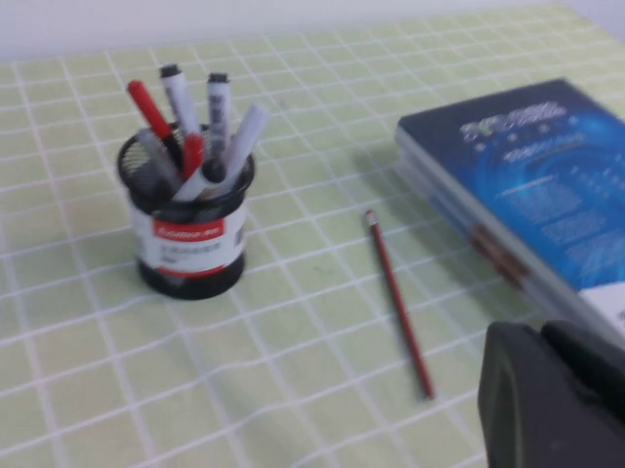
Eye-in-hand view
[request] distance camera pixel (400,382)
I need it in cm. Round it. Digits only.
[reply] 41
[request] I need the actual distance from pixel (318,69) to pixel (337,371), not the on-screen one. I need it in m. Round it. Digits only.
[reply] 0.41
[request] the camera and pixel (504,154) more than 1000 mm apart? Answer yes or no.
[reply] No
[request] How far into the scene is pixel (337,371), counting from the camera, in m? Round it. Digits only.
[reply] 0.41
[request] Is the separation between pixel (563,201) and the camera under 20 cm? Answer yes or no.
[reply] No
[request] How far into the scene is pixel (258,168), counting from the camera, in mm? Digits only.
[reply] 554
